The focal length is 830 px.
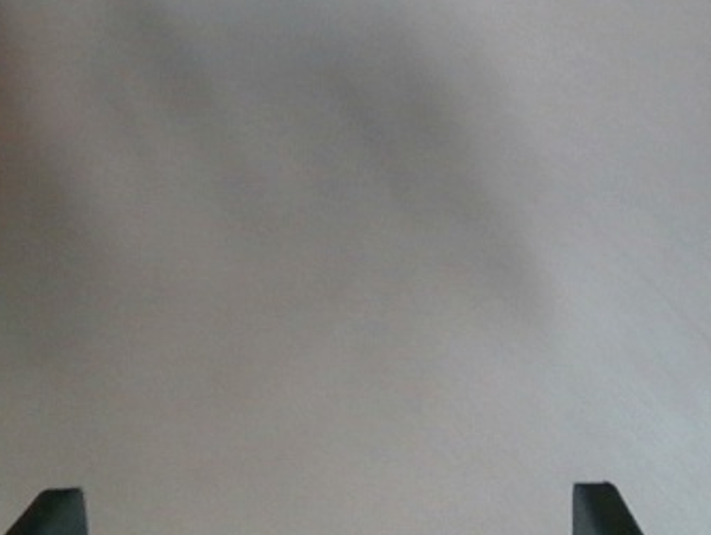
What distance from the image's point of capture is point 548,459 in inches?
12.92

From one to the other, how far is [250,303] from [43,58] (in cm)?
14.0

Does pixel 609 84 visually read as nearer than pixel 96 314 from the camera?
Yes

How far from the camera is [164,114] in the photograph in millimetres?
347

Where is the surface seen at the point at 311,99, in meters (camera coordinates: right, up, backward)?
(-0.018, 0.069, -0.336)

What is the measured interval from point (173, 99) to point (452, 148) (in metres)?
0.12

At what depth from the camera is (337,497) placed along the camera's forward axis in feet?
1.13

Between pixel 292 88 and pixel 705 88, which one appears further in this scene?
pixel 292 88

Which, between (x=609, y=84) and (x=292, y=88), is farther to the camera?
(x=292, y=88)

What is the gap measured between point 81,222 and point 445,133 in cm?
16.0

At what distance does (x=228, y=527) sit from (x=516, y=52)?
0.745ft

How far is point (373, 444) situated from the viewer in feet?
1.11

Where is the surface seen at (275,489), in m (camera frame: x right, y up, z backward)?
(-0.032, -0.090, -0.348)

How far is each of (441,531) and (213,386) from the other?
0.359 feet

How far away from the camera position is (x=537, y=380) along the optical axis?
32.7cm

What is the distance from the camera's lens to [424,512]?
338 millimetres

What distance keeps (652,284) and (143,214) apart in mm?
210

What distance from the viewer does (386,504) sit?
340 millimetres

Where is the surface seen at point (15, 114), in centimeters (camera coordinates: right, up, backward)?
(-14.8, 6.7, -35.8)

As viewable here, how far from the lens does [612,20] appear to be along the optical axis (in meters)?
0.31

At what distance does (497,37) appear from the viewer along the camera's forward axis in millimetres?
322
